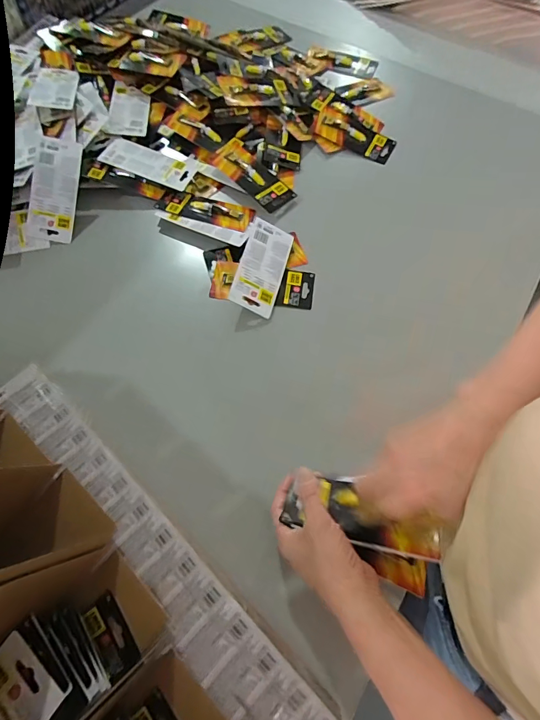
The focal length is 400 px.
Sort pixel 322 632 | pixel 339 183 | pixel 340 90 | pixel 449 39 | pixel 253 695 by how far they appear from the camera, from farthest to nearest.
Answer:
pixel 449 39
pixel 340 90
pixel 339 183
pixel 322 632
pixel 253 695

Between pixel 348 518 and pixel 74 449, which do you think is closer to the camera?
pixel 348 518

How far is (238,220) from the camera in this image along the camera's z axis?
647 mm

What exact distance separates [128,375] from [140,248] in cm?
20.8

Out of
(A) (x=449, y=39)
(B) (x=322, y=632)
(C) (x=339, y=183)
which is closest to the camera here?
(B) (x=322, y=632)

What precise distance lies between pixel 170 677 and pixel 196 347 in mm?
410

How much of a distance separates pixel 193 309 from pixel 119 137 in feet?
1.097

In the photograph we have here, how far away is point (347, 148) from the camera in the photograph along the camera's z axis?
28.62 inches

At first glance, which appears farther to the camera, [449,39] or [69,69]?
[449,39]

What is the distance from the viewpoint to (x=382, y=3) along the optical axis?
924mm

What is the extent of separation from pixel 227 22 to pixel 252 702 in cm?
135.2

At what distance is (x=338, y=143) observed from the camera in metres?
0.728

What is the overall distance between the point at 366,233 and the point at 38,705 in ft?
2.281

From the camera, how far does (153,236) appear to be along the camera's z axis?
2.110 ft

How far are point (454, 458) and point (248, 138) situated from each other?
659 mm

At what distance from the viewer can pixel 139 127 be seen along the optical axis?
2.283 ft

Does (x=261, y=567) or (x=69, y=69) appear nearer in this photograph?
(x=261, y=567)

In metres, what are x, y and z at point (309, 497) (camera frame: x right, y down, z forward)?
(0.039, 0.135, 0.388)

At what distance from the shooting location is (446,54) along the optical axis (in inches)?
34.76

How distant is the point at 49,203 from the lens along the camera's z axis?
0.620m

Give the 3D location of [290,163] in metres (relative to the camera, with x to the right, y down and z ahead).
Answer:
(0.036, -0.350, 0.703)

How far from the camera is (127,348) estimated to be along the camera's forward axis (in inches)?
24.76

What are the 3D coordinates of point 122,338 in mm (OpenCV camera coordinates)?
(-237, -35, 633)
